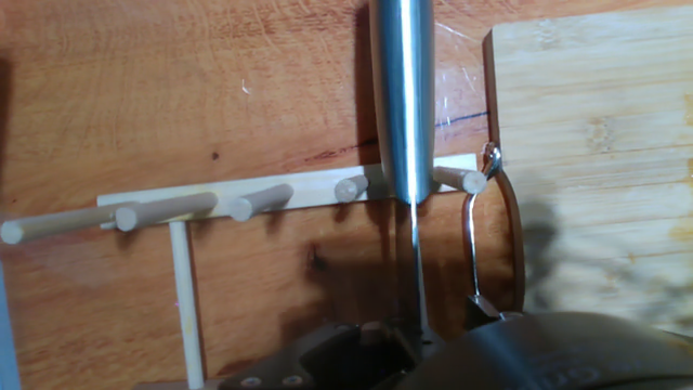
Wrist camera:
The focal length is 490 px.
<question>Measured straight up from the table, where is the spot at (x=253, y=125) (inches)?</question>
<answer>about 0.0 inches</answer>
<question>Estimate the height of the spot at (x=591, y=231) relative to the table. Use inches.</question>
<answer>about 0.7 inches</answer>
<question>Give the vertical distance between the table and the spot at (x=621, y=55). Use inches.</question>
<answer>about 0.7 inches</answer>
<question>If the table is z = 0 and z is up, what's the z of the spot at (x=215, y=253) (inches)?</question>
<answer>about 0.0 inches</answer>
